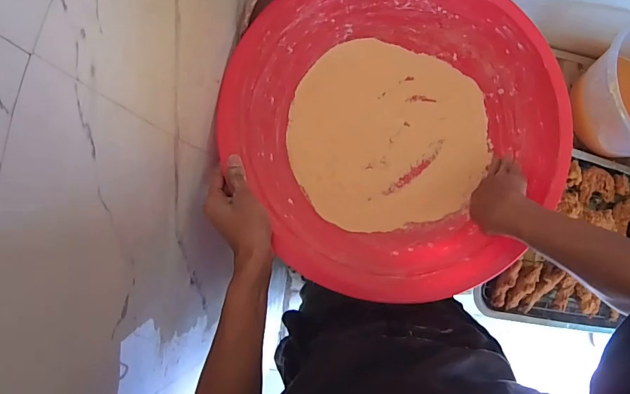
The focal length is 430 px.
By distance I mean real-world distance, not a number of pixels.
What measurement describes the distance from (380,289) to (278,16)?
0.36 metres

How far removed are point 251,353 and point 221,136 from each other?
25.5cm

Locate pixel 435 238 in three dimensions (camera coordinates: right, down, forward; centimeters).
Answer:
(17.2, 6.4, 60.8)

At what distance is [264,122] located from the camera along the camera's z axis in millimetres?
594

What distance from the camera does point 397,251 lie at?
611 millimetres

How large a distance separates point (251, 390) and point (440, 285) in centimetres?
25.2

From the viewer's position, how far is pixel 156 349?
0.45m

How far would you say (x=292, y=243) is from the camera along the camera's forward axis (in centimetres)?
52.1

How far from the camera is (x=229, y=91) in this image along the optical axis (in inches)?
20.22

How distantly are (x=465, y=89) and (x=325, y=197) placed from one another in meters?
0.28

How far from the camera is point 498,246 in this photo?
530 mm

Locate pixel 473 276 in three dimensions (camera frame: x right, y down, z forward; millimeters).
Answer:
(188, 101, 493)

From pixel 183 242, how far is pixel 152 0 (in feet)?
0.94

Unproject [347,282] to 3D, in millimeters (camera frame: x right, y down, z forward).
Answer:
(36, 101, 504)

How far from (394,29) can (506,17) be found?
0.609 ft

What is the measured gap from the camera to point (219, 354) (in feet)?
1.47

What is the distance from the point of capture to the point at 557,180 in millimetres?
480

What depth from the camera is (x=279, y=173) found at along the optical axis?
61.4 centimetres
